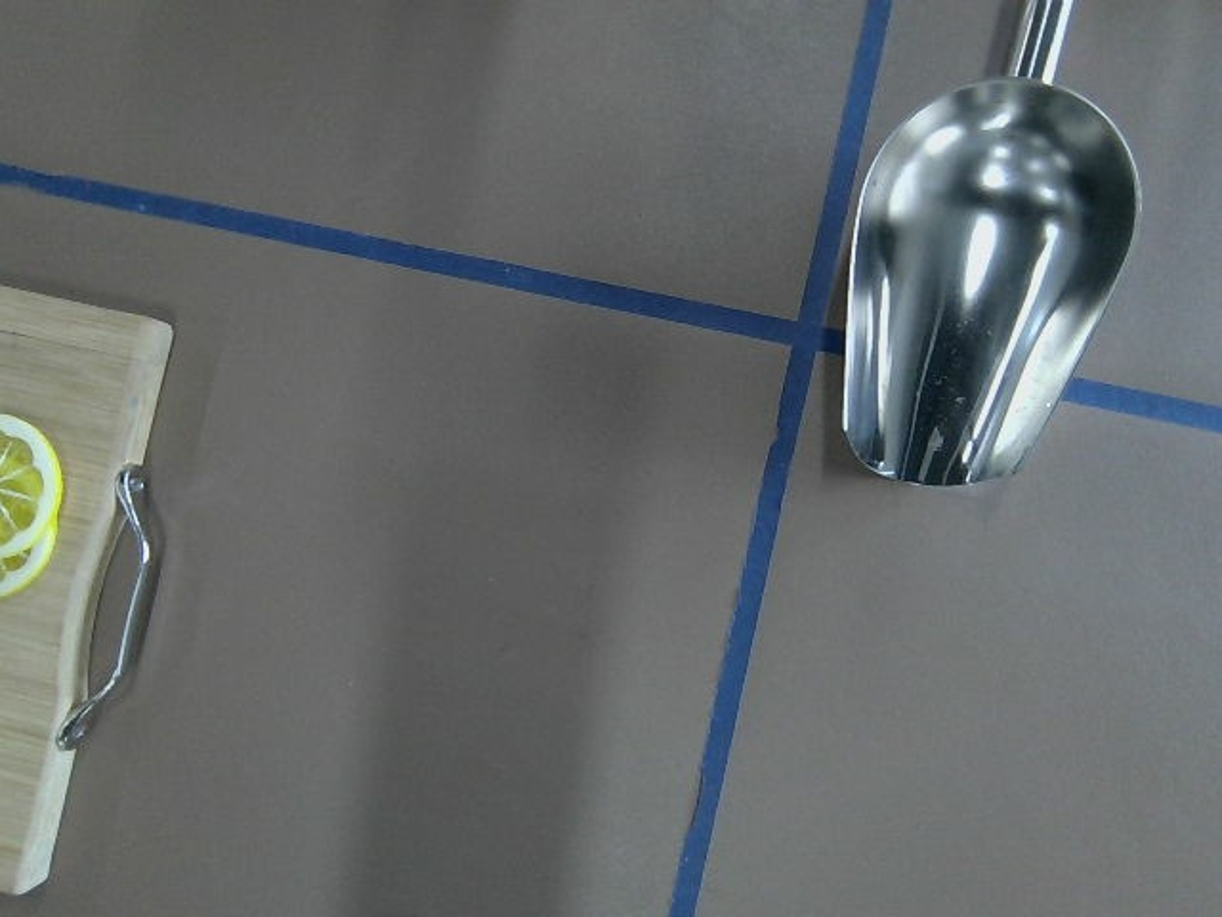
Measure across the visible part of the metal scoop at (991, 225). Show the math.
Actual size ≈ 15.0 cm
Edge pixels: (888, 477), (1050, 85)
Size in the image = sqrt((1050 - 888)^2 + (477 - 85)^2) = 424 px
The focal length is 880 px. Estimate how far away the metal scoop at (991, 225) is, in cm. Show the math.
Distance = focal length * actual size / size in the image = 880 * 15.0 / 424 = 31.1 cm
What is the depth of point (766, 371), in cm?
35.9
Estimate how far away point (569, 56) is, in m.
0.369
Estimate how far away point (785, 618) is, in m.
0.354
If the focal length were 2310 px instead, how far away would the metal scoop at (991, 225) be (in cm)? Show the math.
Distance = focal length * actual size / size in the image = 2310 * 15.0 / 424 = 81.7 cm
